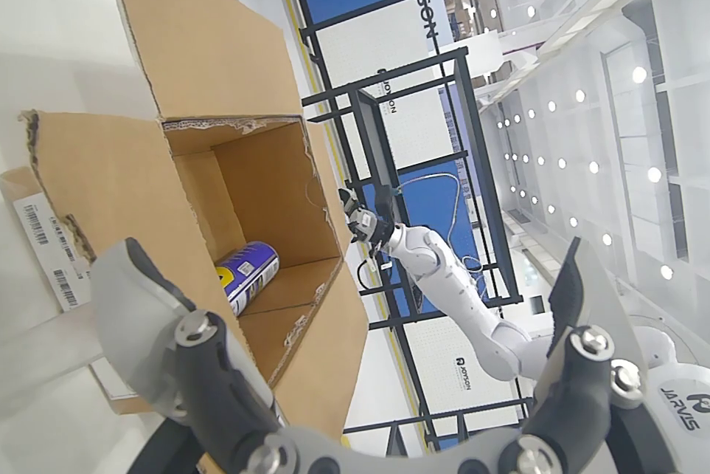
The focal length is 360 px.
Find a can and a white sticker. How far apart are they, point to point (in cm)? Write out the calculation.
Can: at (249, 269), depth: about 46.8 cm
White sticker: at (65, 269), depth: about 26.4 cm
Gap in the image plane: about 6.6 cm
Depth gap = 46.8 - 26.4 = 20.4 cm
Total distance = sqrt(gap in the image plane^2 + depth gap^2) = sqrt(6.6^2 + 20.4^2) = 21.4 cm
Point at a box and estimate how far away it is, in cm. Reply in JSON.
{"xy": [230, 167], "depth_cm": 54.7}
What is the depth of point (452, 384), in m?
3.61
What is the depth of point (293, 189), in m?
0.55
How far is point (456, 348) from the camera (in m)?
3.52
